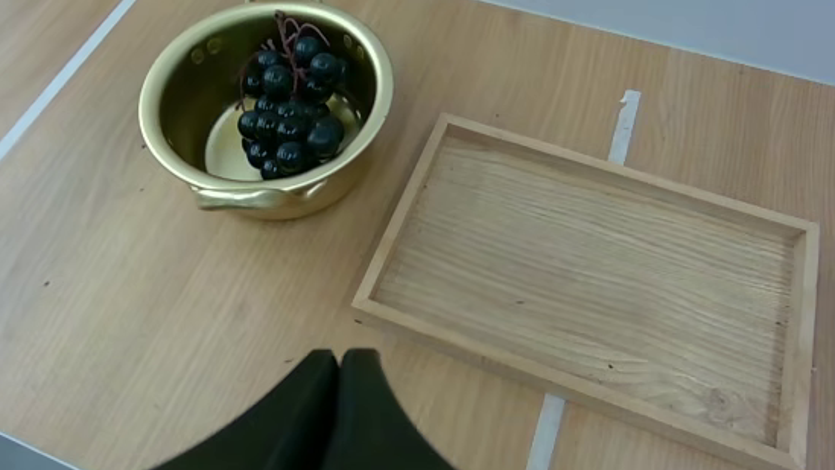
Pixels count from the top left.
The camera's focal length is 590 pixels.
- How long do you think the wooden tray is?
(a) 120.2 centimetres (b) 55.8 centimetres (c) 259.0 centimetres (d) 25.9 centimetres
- d
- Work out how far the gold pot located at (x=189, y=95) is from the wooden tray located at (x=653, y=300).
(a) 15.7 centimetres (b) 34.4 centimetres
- b
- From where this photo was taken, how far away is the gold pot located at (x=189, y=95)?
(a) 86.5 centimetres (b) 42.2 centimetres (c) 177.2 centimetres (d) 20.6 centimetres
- b
